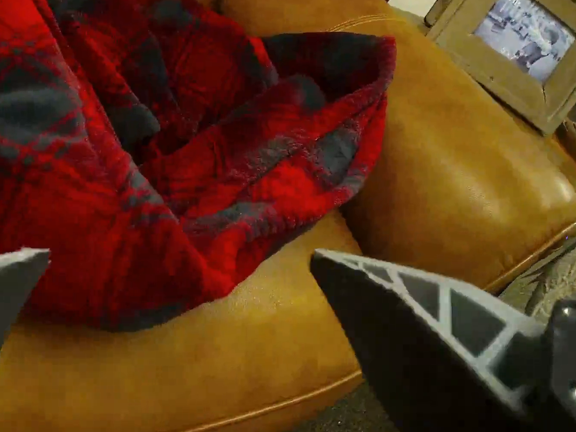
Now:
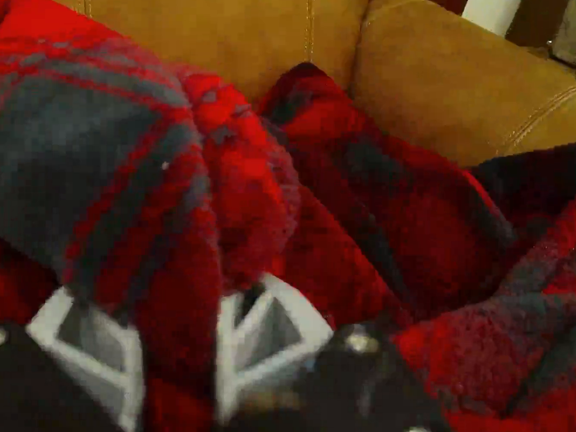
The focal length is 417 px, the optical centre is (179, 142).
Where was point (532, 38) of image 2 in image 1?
hidden
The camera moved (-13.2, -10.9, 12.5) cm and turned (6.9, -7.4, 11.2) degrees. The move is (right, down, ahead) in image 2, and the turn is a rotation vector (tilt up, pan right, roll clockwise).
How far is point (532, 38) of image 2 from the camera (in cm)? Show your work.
In image 1: hidden, so can't triangulate
Depth ≈ 244.9 cm
